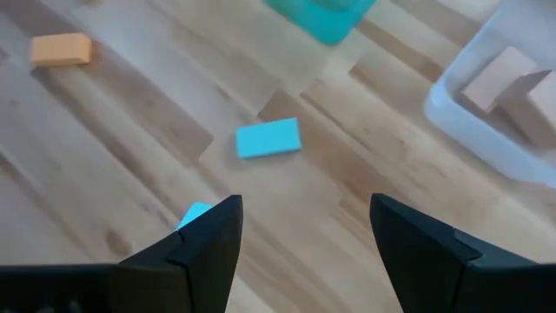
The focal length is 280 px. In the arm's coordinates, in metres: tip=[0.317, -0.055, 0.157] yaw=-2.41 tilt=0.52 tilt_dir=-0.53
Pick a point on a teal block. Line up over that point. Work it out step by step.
Teal block: pixel (268, 138)
Going straight down, the gripper lands at: (324, 199)
Gap right in the picture ~ -0.052 m
Gap up in the picture ~ 0.059 m
Picture right, in the arm's axes = (cos(yaw), sin(yaw)) = (cos(-2.41), sin(-2.41)) = (-0.744, -0.668)
Picture up, in the arm's axes = (-sin(yaw), cos(yaw)) = (0.668, -0.744)
Move = gap right * picture right + gap up * picture up = -0.052 * (-0.744, -0.668) + 0.059 * (0.668, -0.744) = (0.078, -0.009) m
Target = tip + move = (0.317, -0.055) + (0.078, -0.009) = (0.395, -0.064) m
Length of the move = sqrt(0.078**2 + (-0.009)**2) = 0.079 m
Lined up before moving (within 0.02 m)? 0.079 >= 0.02, so no
